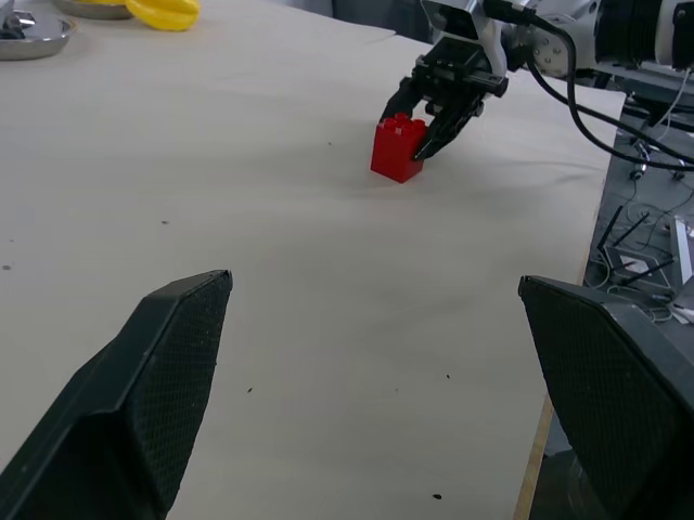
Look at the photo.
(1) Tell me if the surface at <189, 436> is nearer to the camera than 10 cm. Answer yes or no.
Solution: Yes
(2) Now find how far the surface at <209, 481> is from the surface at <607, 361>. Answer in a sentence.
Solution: The vector from the surface at <607, 361> to the surface at <209, 481> has a length of 12.9 cm.
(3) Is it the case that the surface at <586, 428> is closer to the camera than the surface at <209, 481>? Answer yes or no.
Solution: Yes
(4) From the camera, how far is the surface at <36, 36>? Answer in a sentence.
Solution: The distance from the camera to the surface at <36, 36> is 48.8 cm.
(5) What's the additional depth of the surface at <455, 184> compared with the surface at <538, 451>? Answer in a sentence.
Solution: The depth offset of the surface at <455, 184> relative to the surface at <538, 451> is 17.4 cm.
